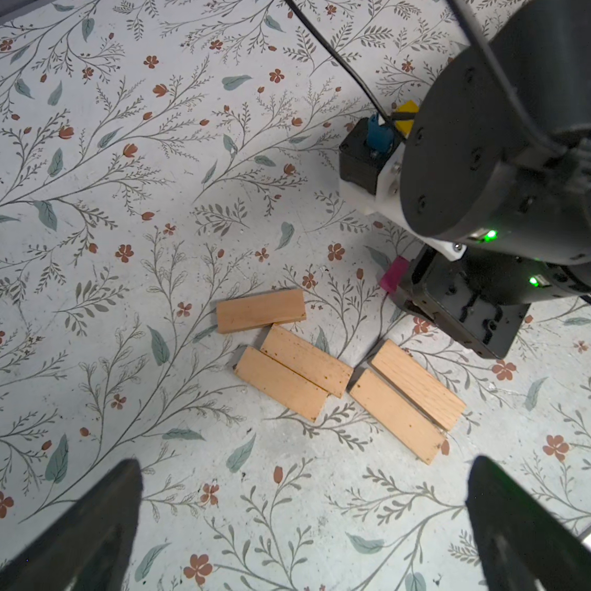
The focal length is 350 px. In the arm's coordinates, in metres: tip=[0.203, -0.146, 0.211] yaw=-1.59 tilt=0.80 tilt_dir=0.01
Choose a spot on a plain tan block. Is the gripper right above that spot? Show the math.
Plain tan block: pixel (286, 347)
Going straight down, the gripper lands at: (308, 428)
Error right in the picture: about -0.018 m
Error up in the picture: about 0.059 m
Picture right, in the arm's axes = (cos(yaw), sin(yaw)) = (cos(-1.59), sin(-1.59)) = (-0.019, -1.000)
Picture up, in the arm's axes = (-sin(yaw), cos(yaw)) = (1.000, -0.019)
Move = error right * picture right + error up * picture up = -0.018 * (-0.019, -1.000) + 0.059 * (1.000, -0.019) = (0.059, 0.017) m
Target = tip + move = (0.203, -0.146) + (0.059, 0.017) = (0.262, -0.129) m
Distance to move = sqrt(0.059^2 + 0.017^2) = 0.061 m
Lined up (within 0.02 m)? 0.061 >= 0.02, so no
